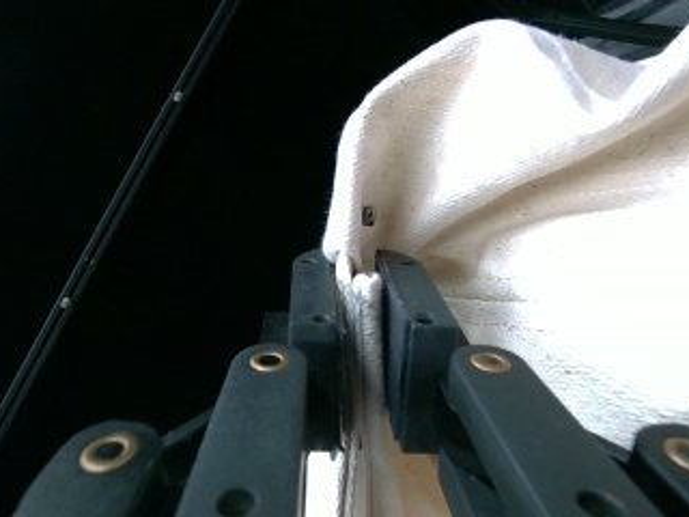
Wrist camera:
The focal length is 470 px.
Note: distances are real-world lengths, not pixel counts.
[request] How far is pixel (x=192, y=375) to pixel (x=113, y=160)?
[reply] 22.5 inches.
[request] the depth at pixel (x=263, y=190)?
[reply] 47.5 inches.
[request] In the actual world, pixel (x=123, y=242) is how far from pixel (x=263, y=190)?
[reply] 14.4 inches.
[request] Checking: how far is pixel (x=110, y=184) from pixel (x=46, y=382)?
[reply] 19.1 inches.
